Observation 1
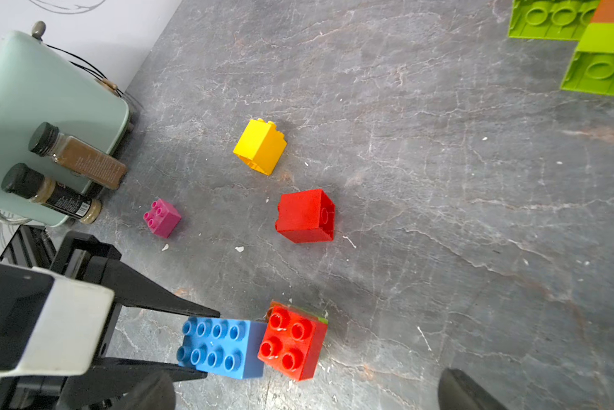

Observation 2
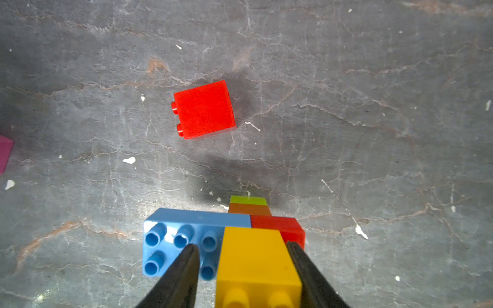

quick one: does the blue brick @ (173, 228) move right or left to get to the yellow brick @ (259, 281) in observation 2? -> right
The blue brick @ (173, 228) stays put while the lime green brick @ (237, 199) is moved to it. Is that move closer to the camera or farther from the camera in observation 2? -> closer
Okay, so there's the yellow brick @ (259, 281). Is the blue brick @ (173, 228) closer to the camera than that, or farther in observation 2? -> farther
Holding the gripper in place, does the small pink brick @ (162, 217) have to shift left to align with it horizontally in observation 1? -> no
